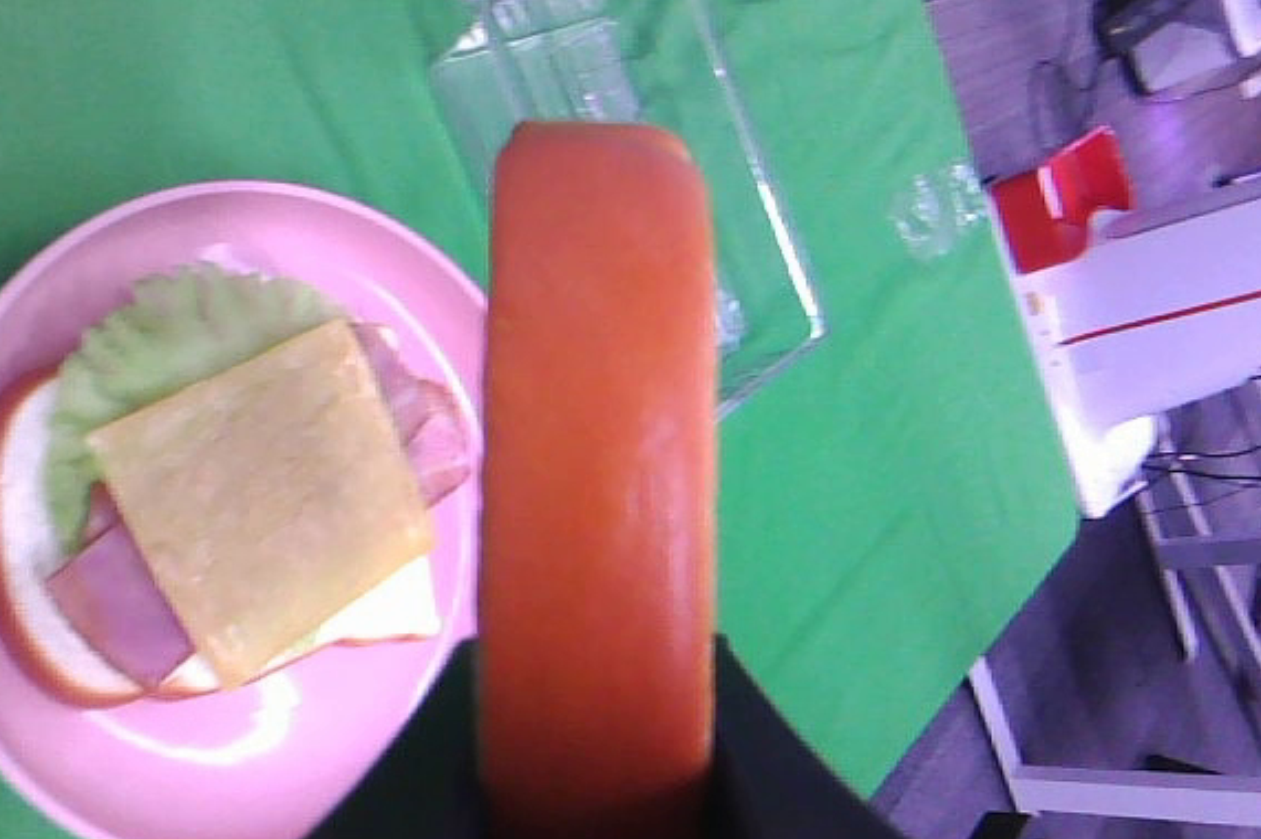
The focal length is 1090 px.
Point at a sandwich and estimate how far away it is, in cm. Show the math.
Location: (204, 495)
Opposite edges: (165, 277), (268, 672)
Size in pixels = √((268 - 165)² + (672 - 277)²) = 408 px
Actual size ≈ 12.1 cm
Depth = focal length · actual size / size in pixels = 1090 · 12.1 / 408 = 32.3 cm
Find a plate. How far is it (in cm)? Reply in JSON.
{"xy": [204, 784], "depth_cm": 32.1}
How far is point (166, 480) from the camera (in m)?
0.31
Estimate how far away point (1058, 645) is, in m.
2.30
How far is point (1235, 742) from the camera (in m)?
2.89
